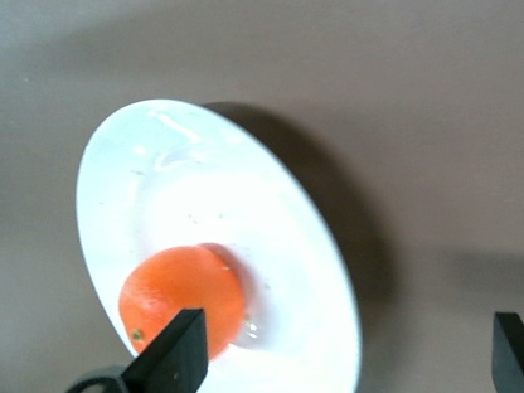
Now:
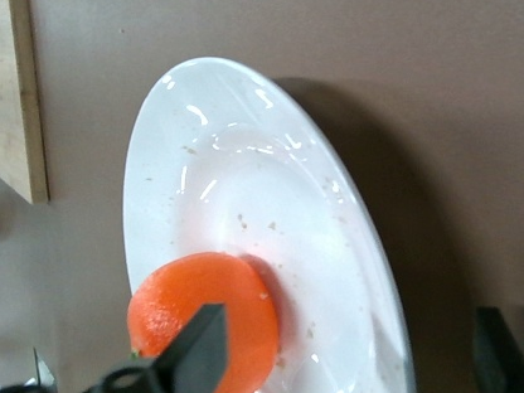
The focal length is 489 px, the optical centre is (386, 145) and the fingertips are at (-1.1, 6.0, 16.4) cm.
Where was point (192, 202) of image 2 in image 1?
[144, 213]
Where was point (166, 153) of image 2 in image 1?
[115, 179]
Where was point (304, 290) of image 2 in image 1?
[257, 257]
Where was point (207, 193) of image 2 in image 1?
[157, 202]
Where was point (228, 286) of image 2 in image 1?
[198, 267]
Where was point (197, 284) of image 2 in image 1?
[173, 269]
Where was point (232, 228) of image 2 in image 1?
[185, 225]
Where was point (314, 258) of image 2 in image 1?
[265, 233]
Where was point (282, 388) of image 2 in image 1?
[250, 336]
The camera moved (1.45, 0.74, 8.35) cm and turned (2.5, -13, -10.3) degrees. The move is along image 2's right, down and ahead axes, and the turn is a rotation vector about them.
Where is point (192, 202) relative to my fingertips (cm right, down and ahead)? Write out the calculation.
Match in image 1: (144, 213)
Lens distortion: small
With the camera's turn undone = (144, 213) rotated by (-2.5, 13, 10.3) degrees = (260, 197)
Disparity in x = 260 - 192 = 68 px
Pixels from centre = 260 - 386 = -126 px
Depth = (focal length * move right - pixels from centre * move ahead) / disparity = (489 * 1.45 - (-126) * 8.35) / 68 = (709.05 - (-1052.1)) / 68 = 1761.15 / 68 = 25.9 cm
Right of the camera = (x - centre x) * depth / focal length = (192 - 386) * 25.9 / 489 = -10.3 cm
Down from the camera = (y - centre y) * depth / focal length = (202 - 145) * 25.9 / 489 = 3.0 cm
From the fingertips = (right, down, depth) - fingertips = (-10.3, 3.0, 25.9) - (-1.1, 6.0, 16.4) = (-9.2, -3.0, 9.5) cm
If I closed now, would that point be between the fingertips? no
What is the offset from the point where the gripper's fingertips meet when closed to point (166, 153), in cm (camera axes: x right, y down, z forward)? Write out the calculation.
Match in image 1: (115, 179)
Lens distortion: small
With the camera's turn undone = (115, 179) rotated by (-2.5, 13, 10.3) degrees = (242, 161)
Disparity in x = 242 - 166 = 76 px
Pixels from centre = 242 - 386 = -144 px
Depth = (focal length * move right - pixels from centre * move ahead) / disparity = (489 * 1.45 - (-144) * 8.35) / 76 = (709.05 - (-1202.4)) / 76 = 1911.45 / 76 = 25.2 cm
Right of the camera = (x - centre x) * depth / focal length = (166 - 386) * 25.2 / 489 = -11.3 cm
Down from the camera = (y - centre y) * depth / focal length = (153 - 145) * 25.2 / 489 = 0.4 cm
From the fingertips = (right, down, depth) - fingertips = (-11.3, 0.4, 25.2) - (-1.1, 6.0, 16.4) = (-10.2, -5.6, 8.8) cm
If I closed now, would that point be between the fingertips? no
